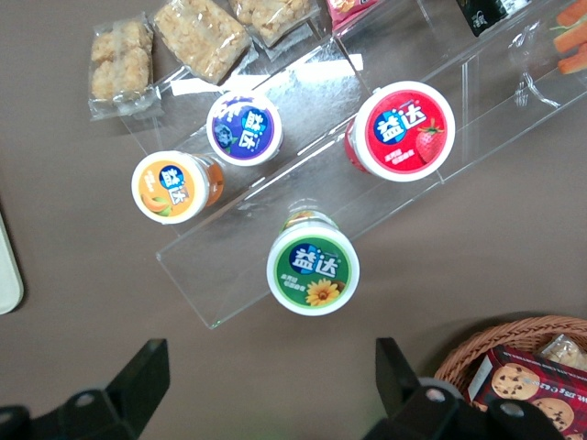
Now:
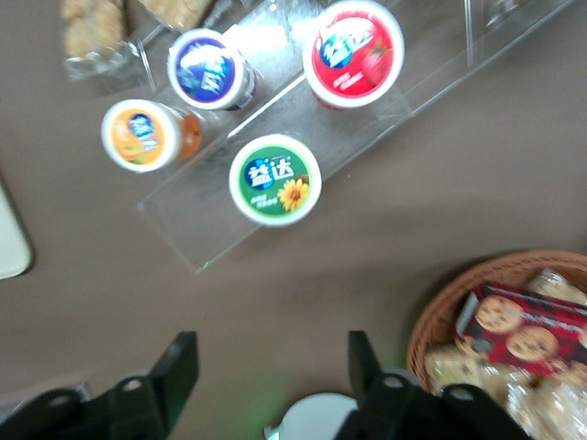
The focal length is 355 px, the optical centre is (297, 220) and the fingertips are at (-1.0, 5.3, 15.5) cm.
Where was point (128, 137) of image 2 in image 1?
[157, 188]
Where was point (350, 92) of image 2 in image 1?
[401, 167]
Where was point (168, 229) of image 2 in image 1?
[184, 282]
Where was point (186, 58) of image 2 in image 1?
[225, 114]
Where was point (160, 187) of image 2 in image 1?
[181, 238]
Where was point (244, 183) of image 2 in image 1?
[285, 258]
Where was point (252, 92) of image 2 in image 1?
[280, 146]
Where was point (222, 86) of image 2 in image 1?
[258, 144]
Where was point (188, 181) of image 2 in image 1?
[211, 234]
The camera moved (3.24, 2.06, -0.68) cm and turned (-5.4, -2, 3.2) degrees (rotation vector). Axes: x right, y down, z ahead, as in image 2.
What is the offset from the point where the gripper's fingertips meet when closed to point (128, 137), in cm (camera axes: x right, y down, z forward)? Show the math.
In image 1: (157, 188)
Lens distortion: small
Without the rotation = (157, 188) rotated by (5.4, 2, -3.2) degrees = (167, 162)
Parallax in x = 167 - 128 = 39 px
Pixels from centre = 167 - 297 = -130 px
Depth = (focal length * move right - pixels from centre * move ahead) / parallax = (355 * 3.24 - (-130) * (-0.68)) / 39 = (1150.2 - 88.4) / 39 = 1061.8 / 39 = 27.2 cm
Right of the camera ~ -13.1 cm
Down from the camera ~ -6.5 cm
Offset = (right, down, depth) - fingertips = (-13.1, -6.5, 27.2) - (-1.0, 5.3, 15.5) = (-12.1, -11.8, 11.7) cm
Would the fingertips close on that exact spot? no
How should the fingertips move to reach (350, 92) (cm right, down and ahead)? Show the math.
In image 1: (401, 167)
Lens distortion: small
Without the rotation = (401, 167) rotated by (5.4, 2, -3.2) degrees = (413, 125)
Parallax in x = 413 - 350 = 63 px
Pixels from centre = 413 - 297 = 116 px
Depth = (focal length * move right - pixels from centre * move ahead) / parallax = (355 * 3.24 - 116 * (-0.68)) / 63 = (1150.2 - (-78.88)) / 63 = 1229.08 / 63 = 19.5 cm
Right of the camera = (x - centre x) * depth / focal length = (350 - 297) * 19.5 / 355 = 2.9 cm
Down from the camera = (y - centre y) * depth / focal length = (92 - 220) * 19.5 / 355 = -7.0 cm
Offset = (right, down, depth) - fingertips = (2.9, -7.0, 19.5) - (-1.0, 5.3, 15.5) = (3.9, -12.3, 4.0) cm
Would the fingertips close on that exact spot? no
